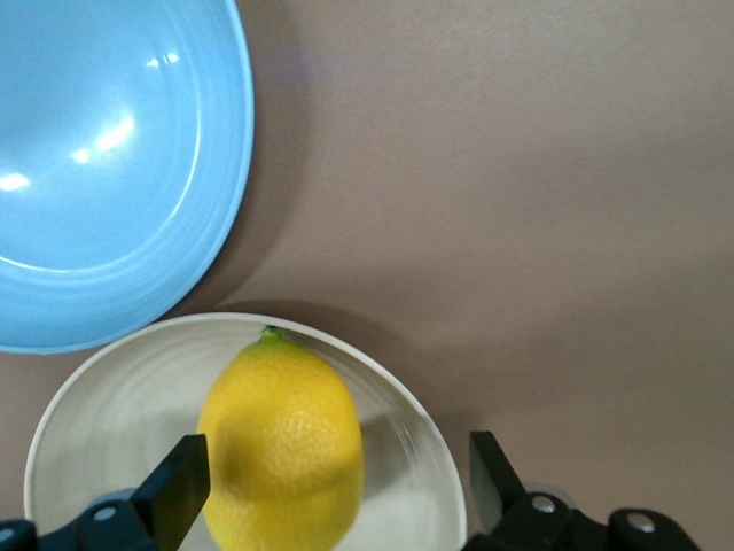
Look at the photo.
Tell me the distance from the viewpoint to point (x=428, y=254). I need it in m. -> 0.17m
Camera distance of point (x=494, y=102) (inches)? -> 6in
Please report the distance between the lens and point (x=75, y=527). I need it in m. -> 0.10m
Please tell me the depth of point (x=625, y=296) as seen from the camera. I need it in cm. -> 17cm
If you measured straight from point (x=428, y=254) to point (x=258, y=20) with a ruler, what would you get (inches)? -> 4in
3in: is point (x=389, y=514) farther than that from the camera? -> Yes
